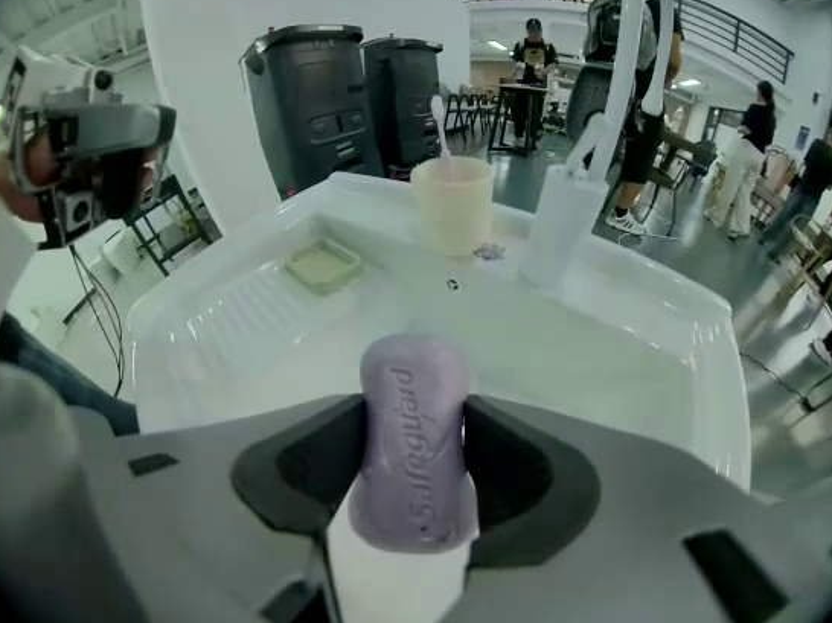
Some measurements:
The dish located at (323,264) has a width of 0.087 m.
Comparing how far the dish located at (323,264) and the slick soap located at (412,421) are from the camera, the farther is the dish.
